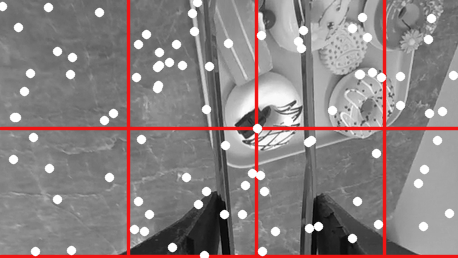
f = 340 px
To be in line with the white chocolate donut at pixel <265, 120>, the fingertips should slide 0.1 centimeters to the left.
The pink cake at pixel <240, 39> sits 14.1 centimeters from the gripper's fingertips.
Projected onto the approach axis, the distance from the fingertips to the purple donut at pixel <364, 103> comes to 17.3 centimeters.
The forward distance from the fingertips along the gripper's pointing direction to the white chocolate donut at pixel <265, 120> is 11.5 centimeters.
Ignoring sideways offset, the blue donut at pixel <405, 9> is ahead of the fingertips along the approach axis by 20.9 centimeters.
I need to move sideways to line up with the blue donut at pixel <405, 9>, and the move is 12.5 centimeters to the right.
